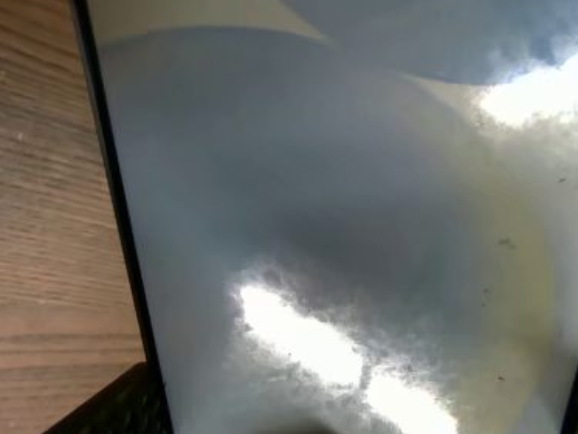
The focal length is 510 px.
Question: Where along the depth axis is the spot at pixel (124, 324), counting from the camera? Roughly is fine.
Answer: It's about 10 in away.

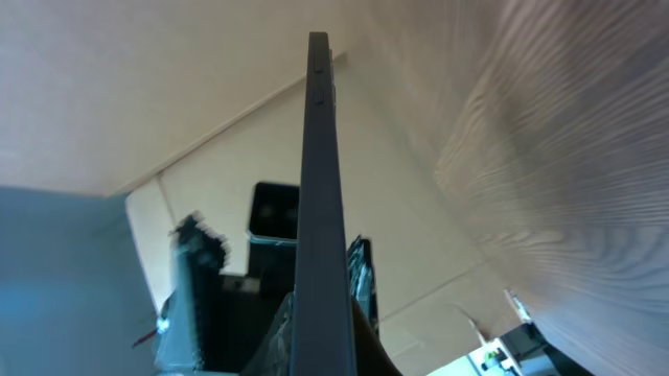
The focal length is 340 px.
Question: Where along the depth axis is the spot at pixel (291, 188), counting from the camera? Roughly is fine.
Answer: It's about 10 in away.

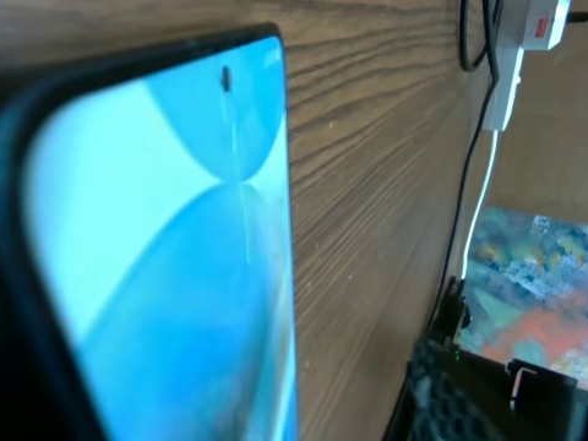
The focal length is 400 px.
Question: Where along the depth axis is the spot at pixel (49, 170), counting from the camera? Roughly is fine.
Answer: It's about 2 in away.

